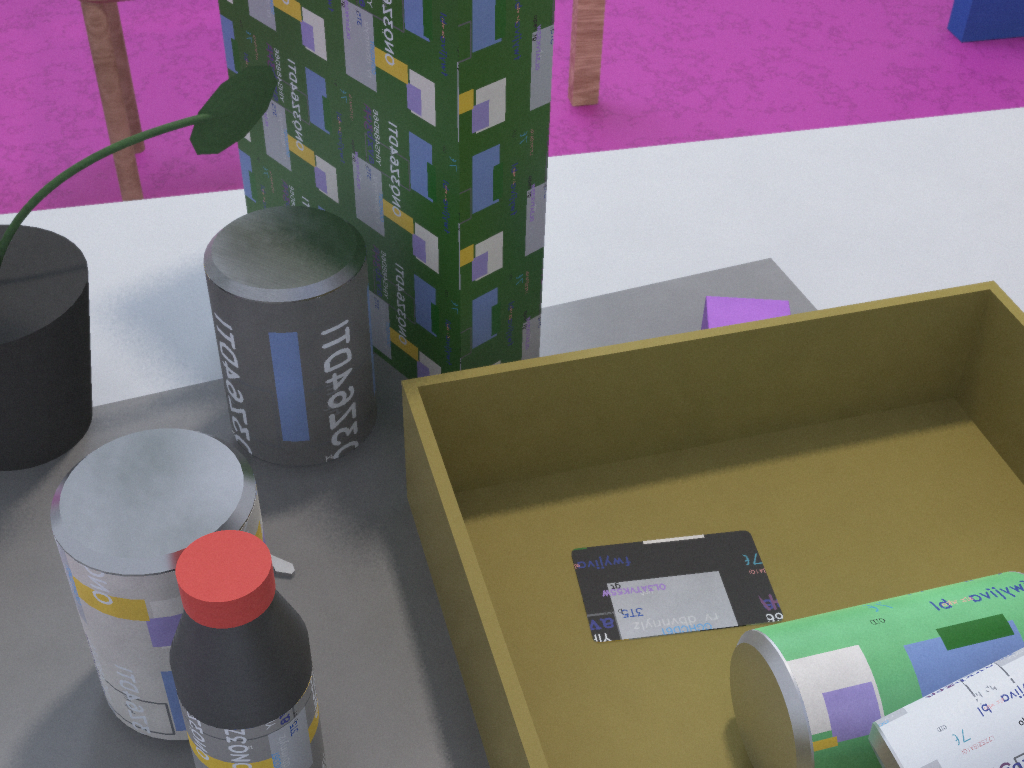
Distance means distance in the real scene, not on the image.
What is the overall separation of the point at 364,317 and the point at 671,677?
8.47 inches

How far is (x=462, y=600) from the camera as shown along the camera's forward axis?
51.0cm

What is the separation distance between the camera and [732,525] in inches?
24.01

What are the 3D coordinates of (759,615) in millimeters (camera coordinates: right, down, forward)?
(109, 102, 569)

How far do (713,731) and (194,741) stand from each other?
208mm

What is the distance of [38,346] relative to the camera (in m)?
0.581

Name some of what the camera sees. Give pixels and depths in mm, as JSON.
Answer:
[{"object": "can", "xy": [293, 333], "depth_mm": 577}, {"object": "card", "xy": [674, 586], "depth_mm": 580}]

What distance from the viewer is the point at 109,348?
2.311 feet

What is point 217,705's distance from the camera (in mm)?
420

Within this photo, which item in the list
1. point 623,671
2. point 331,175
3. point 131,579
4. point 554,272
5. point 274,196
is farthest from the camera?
point 554,272

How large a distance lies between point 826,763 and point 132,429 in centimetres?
37.9

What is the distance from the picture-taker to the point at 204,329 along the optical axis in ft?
2.357

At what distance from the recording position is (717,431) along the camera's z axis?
64.7cm

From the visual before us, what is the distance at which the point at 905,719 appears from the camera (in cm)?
42.8

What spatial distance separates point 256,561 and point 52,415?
252 mm

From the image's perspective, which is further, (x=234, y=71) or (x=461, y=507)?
(x=234, y=71)

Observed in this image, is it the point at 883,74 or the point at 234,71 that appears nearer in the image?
the point at 234,71

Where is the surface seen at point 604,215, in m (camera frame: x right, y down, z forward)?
(0.058, -0.106, 0.812)
